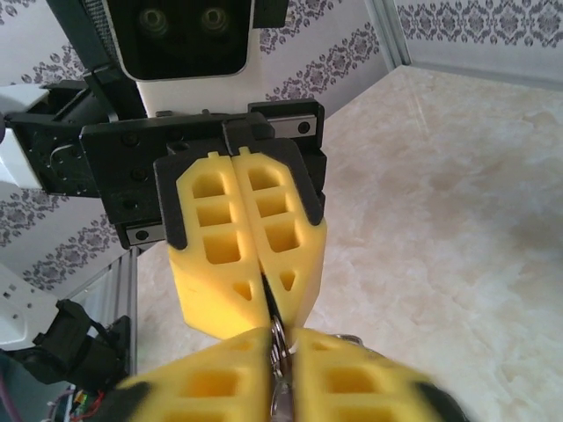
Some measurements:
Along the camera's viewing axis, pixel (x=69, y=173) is 0.220 metres out.
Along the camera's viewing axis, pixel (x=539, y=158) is 0.403 metres out.
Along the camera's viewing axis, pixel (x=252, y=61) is 0.129 metres out.
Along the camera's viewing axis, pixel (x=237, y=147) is 0.127 metres out.
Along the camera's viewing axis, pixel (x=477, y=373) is 0.289 metres out.
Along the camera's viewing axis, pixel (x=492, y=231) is 0.371 metres out.
